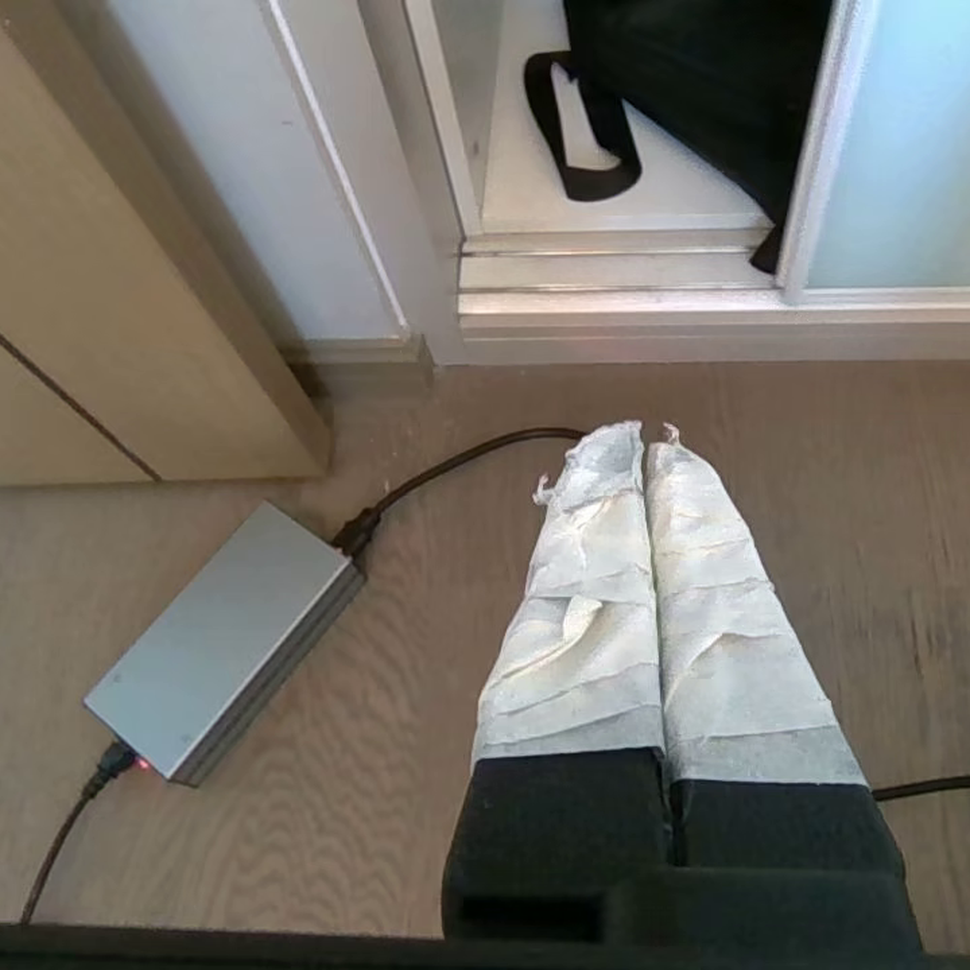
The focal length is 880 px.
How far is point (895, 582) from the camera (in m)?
0.748
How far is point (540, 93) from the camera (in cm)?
88.5
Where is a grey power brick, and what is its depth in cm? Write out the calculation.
Location: (225, 640)
Edge pixels: (132, 751), (321, 539)
Size in the image = √((321 - 132)² + (751 - 539)²) = 284 px
True size ≈ 22.1 cm
Distance = focal length × true size / size in the image = 880 × 22.1 / 284 = 68.5 cm
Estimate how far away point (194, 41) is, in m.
0.517
